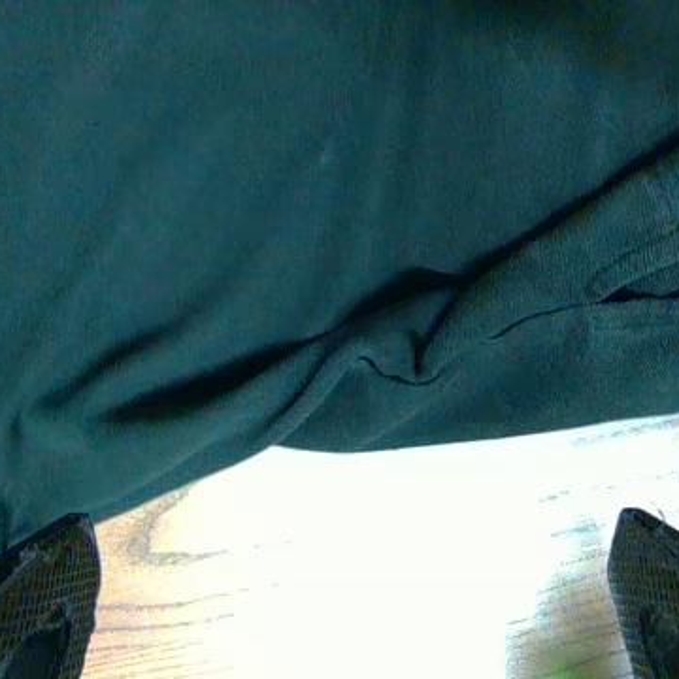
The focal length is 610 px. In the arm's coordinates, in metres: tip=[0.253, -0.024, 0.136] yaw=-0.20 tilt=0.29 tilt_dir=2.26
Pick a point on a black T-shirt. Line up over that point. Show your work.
Black T-shirt: pixel (172, 234)
Going straight down, the gripper lands at: (438, 336)
Gap right in the picture ≈ -0.109 m
Gap up in the picture ≈ 0.035 m
Picture right, in the arm's axes = (cos(yaw), sin(yaw)) = (cos(-0.20), sin(-0.20)) = (0.980, -0.199)
Picture up, in the arm's axes = (-sin(yaw), cos(yaw)) = (0.199, 0.980)
Move = gap right × picture right + gap up × picture up = -0.109 × (0.980, -0.199) + 0.035 × (0.199, 0.980) = (-0.100, 0.056) m
Target = tip + move = (0.253, -0.024) + (-0.100, 0.056) = (0.153, 0.032) m
Length of the move = √((-0.100)² + 0.056²) = 0.115 m
Lined up to begin with (within 0.02 m)? 0.115 ≥ 0.02, so no
